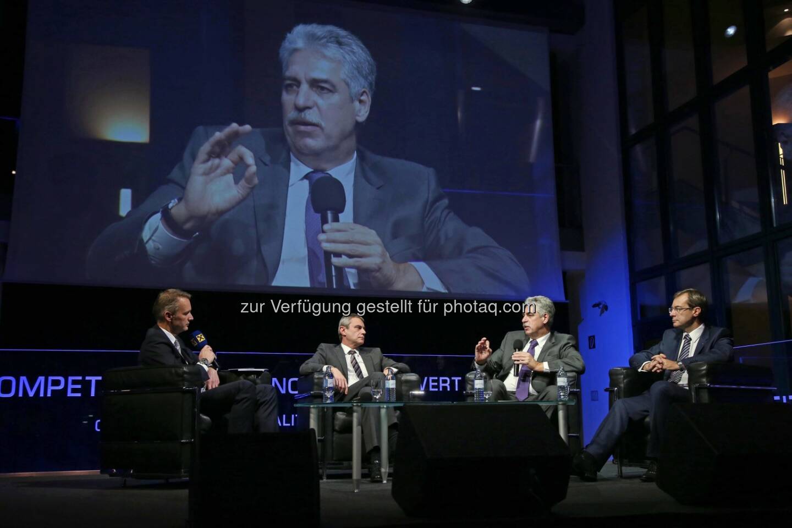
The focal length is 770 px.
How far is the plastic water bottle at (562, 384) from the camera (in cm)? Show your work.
Edges: (562, 367), (563, 402)
Actual size ≈ 19.3 cm
Size in the image = √((563 - 562)² + (402 - 367)²) = 35 px
Distance = focal length · actual size / size in the image = 770 · 19.3 / 35 = 424.6 cm
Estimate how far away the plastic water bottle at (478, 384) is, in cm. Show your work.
Edges: (477, 367), (478, 401)
Actual size ≈ 19.1 cm
Size in the image = √((478 - 477)² + (401 - 367)²) = 34 px
Distance = focal length · actual size / size in the image = 770 · 19.1 / 34 = 432.6 cm
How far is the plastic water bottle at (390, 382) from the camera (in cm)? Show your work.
Edges: (390, 367), (390, 401)
Actual size ≈ 18.6 cm
Size in the image = 401 - 367 = 34 px
Distance = focal length · actual size / size in the image = 770 · 18.6 / 34 = 421.2 cm
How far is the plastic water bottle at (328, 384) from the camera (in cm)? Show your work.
Edges: (328, 365), (328, 402)
Actual size ≈ 22.0 cm
Size in the image = 402 - 365 = 37 px
Distance = focal length · actual size / size in the image = 770 · 22.0 / 37 = 457.8 cm
